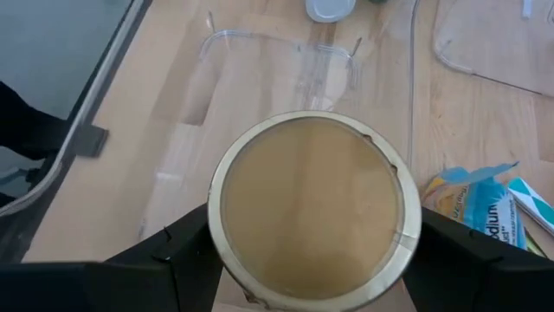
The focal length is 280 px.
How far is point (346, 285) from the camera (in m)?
0.069
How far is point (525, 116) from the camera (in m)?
0.245
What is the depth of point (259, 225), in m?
0.078
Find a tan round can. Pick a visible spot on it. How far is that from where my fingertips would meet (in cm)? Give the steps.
Where the fingertips would meet: at (305, 205), depth ≈ 10.9 cm
Tan round can: at (314, 208), depth ≈ 7.9 cm
Ahead = object depth - fingertip depth = 7.9 - 10.9 = -3.0 cm
Right of the fingertips ≈ 0.0 cm
Down from the fingertips ≈ -0.4 cm
Total distance = sqrt(ahead^2 + right^2 + down^2) = sqrt((-3.0)^2 + 0.0^2 + (-0.4)^2) = 3.0 cm
